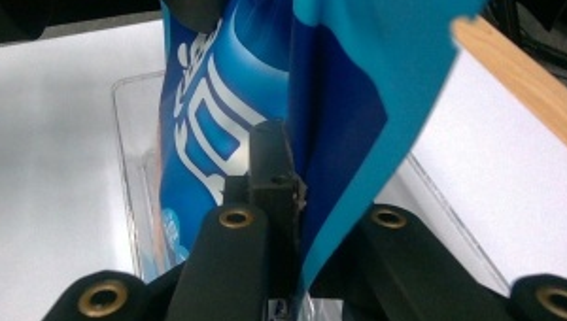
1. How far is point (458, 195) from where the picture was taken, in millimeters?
About 313 mm.
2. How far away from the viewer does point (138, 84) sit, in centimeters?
Roughly 26.4 cm from the viewpoint.
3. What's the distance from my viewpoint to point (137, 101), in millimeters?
I'd estimate 269 mm.
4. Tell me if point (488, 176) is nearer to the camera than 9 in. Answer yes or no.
no
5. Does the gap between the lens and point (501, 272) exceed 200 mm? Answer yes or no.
yes
